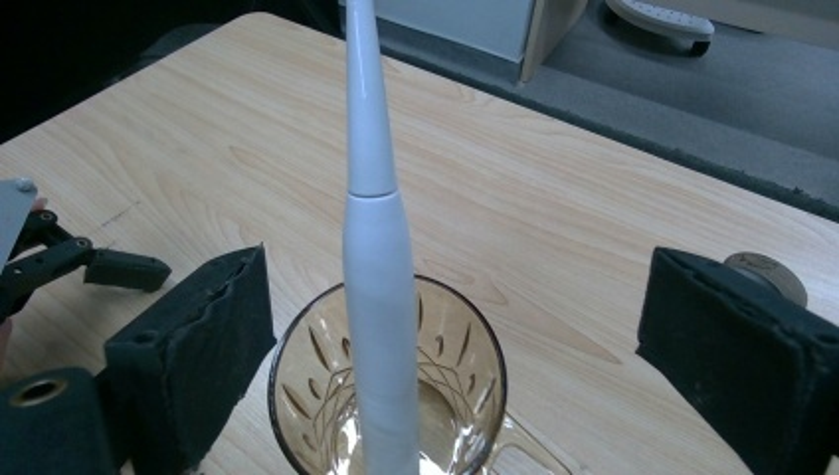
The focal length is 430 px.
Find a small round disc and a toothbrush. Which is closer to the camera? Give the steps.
Small round disc: pixel (768, 272), depth: about 28.4 cm
Toothbrush: pixel (382, 297), depth: about 13.7 cm
Depths: 13.7 < 28.4
Closer to the camera: toothbrush
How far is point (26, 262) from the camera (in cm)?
21.0
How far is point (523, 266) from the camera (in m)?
0.284
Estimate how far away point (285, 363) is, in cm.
14.7
